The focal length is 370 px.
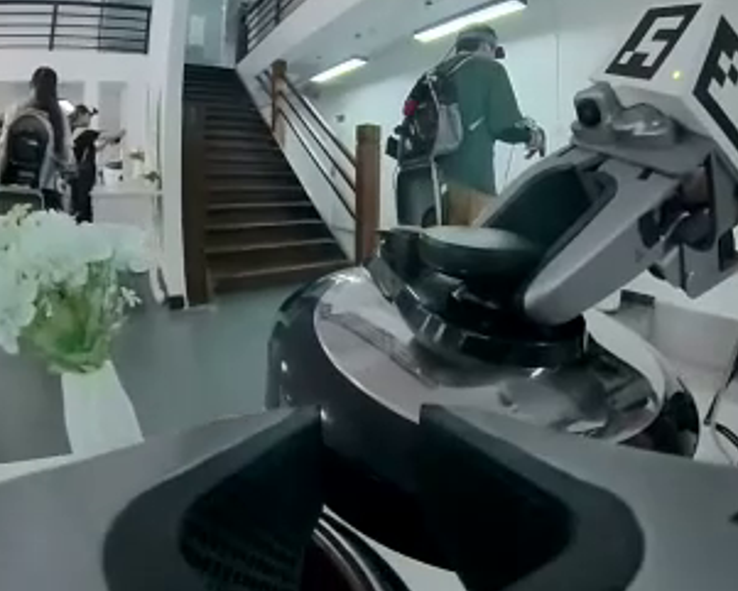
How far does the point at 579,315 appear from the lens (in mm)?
175

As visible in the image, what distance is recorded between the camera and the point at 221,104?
411.6cm

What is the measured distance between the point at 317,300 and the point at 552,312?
11.5cm

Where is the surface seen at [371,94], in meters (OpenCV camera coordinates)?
(0.033, -2.534, 4.245)

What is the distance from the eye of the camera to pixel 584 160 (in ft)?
0.635

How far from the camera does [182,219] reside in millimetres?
2134

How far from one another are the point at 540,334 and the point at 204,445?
144 millimetres

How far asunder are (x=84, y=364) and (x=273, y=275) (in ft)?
8.349

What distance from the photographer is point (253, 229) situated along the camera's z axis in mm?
2994

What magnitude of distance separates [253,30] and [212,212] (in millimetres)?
3625

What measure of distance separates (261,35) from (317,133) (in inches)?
92.90

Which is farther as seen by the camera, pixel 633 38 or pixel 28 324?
pixel 28 324

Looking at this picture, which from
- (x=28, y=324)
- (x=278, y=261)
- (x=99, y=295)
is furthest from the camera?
(x=278, y=261)

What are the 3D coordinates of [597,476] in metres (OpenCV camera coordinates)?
(0.043, 0.036, 0.064)

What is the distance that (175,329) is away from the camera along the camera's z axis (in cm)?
208.2

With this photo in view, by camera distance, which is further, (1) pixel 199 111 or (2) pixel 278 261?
(2) pixel 278 261

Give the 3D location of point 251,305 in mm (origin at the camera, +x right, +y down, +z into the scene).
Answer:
(-786, 79, 2453)

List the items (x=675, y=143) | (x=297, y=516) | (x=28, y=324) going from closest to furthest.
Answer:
1. (x=297, y=516)
2. (x=675, y=143)
3. (x=28, y=324)

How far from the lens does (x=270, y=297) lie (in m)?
2.577

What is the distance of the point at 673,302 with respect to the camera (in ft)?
7.424

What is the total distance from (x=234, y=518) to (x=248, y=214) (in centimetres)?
325.2

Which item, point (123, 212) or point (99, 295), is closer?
point (99, 295)

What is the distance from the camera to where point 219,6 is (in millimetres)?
4574
